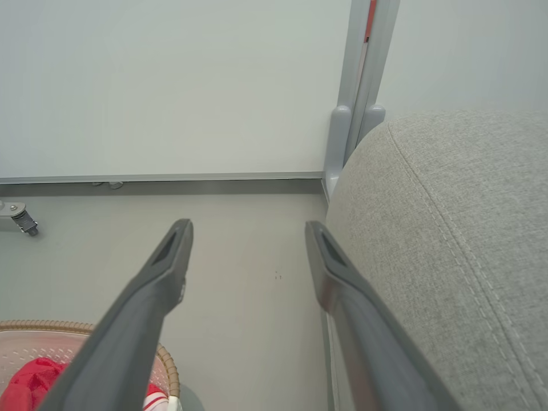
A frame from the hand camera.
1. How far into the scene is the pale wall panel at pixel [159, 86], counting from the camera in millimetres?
approx. 536 mm
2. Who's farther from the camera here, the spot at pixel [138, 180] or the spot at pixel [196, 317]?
the spot at pixel [138, 180]
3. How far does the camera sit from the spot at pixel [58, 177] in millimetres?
approx. 659 mm
